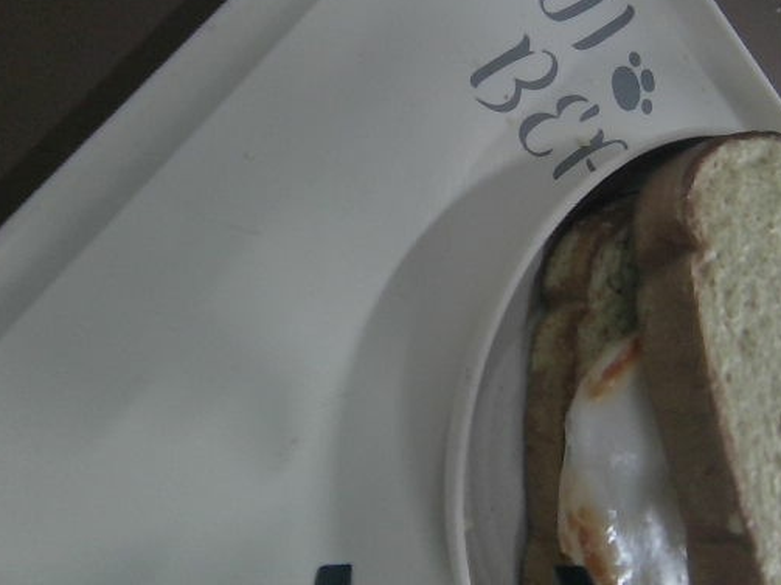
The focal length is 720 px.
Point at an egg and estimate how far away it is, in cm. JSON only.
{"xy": [614, 477], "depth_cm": 18.4}
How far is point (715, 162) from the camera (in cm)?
19.6
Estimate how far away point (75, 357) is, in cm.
16.0
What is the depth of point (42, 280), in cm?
15.7
